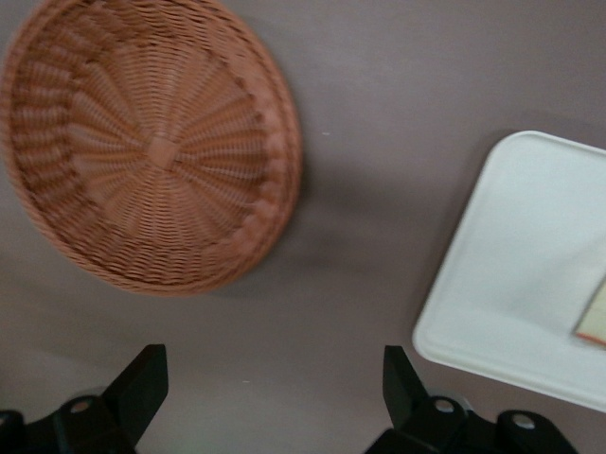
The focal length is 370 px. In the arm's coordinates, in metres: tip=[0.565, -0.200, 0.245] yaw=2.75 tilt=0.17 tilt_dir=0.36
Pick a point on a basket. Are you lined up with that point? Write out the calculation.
Basket: pixel (152, 142)
Where the gripper would land: (321, 217)
Offset right in the picture ≈ -0.175 m
Offset up in the picture ≈ 0.079 m
Picture right, in the arm's axes = (cos(yaw), sin(yaw)) = (cos(2.75), sin(2.75)) = (-0.924, 0.382)
Picture up, in the arm's axes = (-sin(yaw), cos(yaw)) = (-0.382, -0.924)
Move = offset right × picture right + offset up × picture up = -0.175 × (-0.924, 0.382) + 0.079 × (-0.382, -0.924) = (0.132, -0.140) m
Goal = tip + move = (0.565, -0.200) + (0.132, -0.140) = (0.697, -0.340) m
Distance to move = √(0.132² + (-0.140)²) = 0.192 m
Lined up (within 0.02 m)? 0.192 ≥ 0.02, so no
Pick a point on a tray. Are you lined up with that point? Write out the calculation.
Tray: pixel (530, 274)
Where the gripper would land: (321, 217)
Offset right in the picture ≈ 0.220 m
Offset up in the picture ≈ -0.056 m
Picture right, in the arm's axes = (cos(yaw), sin(yaw)) = (cos(2.75), sin(2.75)) = (-0.924, 0.382)
Picture up, in the arm's axes = (-sin(yaw), cos(yaw)) = (-0.382, -0.924)
Move = offset right × picture right + offset up × picture up = 0.220 × (-0.924, 0.382) + (-0.056) × (-0.382, -0.924) = (-0.182, 0.136) m
Goal = tip + move = (0.565, -0.200) + (-0.182, 0.136) = (0.383, -0.064) m
Distance to move = √((-0.182)² + 0.136²) = 0.227 m
Lined up (within 0.02 m)? 0.227 ≥ 0.02, so no
